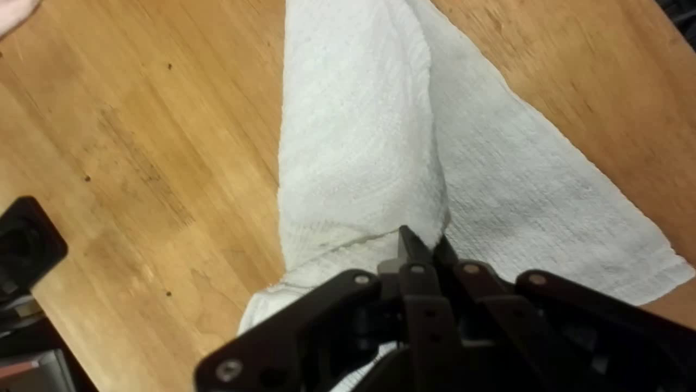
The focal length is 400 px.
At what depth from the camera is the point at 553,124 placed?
27.4cm

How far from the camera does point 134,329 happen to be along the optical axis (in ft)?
1.336

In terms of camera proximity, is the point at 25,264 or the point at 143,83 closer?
the point at 143,83

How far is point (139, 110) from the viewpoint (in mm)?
366

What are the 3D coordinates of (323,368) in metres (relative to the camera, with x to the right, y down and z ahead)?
(-0.007, 0.045, 0.105)

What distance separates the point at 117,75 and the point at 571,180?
39.0 cm

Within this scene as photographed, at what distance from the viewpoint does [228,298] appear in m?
0.370

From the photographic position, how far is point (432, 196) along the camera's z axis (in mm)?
170

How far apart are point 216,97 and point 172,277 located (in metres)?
0.176

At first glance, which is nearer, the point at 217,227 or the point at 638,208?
the point at 638,208

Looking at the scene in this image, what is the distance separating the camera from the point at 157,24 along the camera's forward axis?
0.348 meters

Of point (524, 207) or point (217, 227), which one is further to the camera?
point (217, 227)

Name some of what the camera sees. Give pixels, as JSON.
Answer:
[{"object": "towel", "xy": [373, 141]}]

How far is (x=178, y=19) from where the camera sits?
1.124 feet

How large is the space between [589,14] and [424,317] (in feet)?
0.868

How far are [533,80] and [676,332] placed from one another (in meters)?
0.219

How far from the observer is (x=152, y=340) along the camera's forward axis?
403 millimetres

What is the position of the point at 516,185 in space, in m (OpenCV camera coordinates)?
(0.117, -0.009, 0.280)
